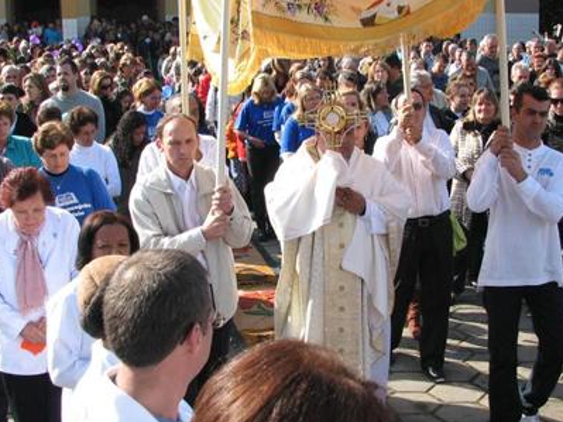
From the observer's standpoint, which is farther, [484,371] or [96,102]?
[96,102]

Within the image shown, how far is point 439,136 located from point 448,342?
63.7 inches

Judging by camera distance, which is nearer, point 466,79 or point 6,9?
point 466,79

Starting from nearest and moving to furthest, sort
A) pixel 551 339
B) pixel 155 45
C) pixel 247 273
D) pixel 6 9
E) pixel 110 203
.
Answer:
1. pixel 551 339
2. pixel 110 203
3. pixel 247 273
4. pixel 155 45
5. pixel 6 9

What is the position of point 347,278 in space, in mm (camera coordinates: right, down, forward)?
(363, 371, 4841)

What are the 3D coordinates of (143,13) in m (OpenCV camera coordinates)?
(-5.29, -7.56, 34.28)

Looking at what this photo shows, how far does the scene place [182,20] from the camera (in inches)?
224

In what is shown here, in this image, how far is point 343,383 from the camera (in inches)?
55.9

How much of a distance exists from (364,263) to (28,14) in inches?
1242

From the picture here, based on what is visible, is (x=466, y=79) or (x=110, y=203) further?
(x=466, y=79)

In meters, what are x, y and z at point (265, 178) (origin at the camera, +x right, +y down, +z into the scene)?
(-0.17, -0.36, 9.74)

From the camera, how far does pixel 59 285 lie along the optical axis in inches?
167

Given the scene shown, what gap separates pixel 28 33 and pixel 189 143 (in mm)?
24598

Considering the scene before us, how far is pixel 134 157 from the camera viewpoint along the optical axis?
24.2ft

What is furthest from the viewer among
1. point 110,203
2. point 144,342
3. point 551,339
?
point 110,203

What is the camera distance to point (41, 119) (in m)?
6.87

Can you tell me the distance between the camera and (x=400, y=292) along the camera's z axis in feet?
19.7

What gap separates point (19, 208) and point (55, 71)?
282 inches

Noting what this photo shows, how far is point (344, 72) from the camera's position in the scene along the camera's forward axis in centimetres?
898

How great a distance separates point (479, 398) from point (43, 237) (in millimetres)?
2941

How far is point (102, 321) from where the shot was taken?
2.31 meters

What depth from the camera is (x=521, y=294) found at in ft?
15.3

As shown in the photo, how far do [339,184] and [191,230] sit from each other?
2.73ft
